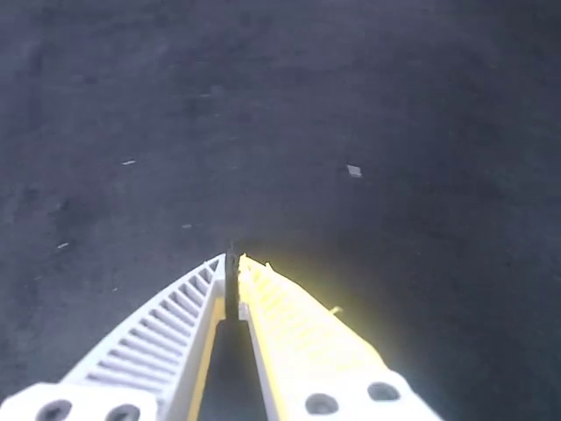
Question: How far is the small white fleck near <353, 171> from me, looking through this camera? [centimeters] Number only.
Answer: 13.6

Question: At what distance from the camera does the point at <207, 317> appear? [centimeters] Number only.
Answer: 10.1

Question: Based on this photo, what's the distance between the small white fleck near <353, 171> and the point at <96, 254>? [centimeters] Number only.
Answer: 9.1

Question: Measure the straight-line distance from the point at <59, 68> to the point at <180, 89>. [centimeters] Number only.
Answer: 4.2

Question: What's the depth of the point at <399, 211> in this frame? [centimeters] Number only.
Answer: 13.6

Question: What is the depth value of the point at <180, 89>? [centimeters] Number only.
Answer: 13.7

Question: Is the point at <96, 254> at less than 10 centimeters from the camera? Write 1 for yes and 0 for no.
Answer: 0

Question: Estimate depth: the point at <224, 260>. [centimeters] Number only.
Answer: 12.3

